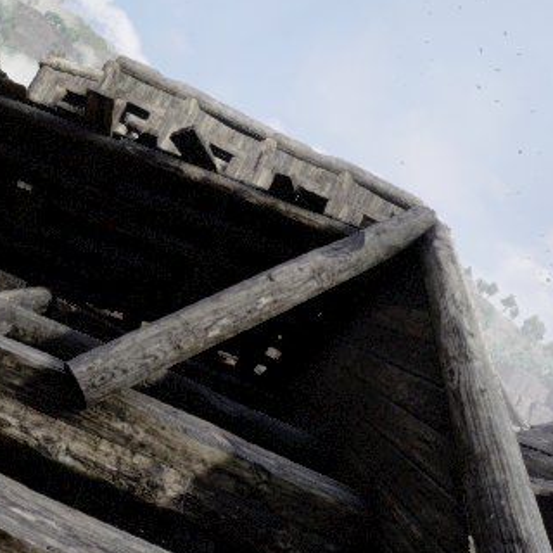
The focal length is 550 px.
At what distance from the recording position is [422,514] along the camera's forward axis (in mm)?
4539

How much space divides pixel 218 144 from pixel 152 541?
11.1 meters

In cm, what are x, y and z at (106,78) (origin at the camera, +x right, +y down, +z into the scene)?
(-437, -501, 1386)

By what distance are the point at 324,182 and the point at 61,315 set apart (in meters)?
8.41

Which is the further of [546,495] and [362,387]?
[546,495]

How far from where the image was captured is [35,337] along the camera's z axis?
619 cm

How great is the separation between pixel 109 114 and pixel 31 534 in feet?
18.8

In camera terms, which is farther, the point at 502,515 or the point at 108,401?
the point at 108,401

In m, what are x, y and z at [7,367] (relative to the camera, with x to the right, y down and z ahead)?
(-2.35, 0.79, 4.59)

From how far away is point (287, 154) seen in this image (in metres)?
14.7

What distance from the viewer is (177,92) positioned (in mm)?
14164

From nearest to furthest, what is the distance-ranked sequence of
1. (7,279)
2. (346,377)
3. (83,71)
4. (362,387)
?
(362,387) < (346,377) < (7,279) < (83,71)

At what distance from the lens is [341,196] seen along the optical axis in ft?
48.7

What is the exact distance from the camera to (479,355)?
16.2ft

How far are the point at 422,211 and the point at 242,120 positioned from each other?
8.59 m

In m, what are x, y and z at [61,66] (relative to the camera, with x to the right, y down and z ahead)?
(-6.31, -6.10, 15.77)

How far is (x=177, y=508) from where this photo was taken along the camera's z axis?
4.75 m

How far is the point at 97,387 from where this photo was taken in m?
4.53

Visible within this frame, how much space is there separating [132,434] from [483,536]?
2849 millimetres

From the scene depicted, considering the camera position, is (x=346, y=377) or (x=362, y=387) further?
(x=346, y=377)

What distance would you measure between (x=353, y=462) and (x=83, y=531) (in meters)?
4.06

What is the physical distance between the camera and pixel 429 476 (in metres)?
4.71

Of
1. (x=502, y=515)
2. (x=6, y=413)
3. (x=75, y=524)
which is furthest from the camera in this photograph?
(x=6, y=413)
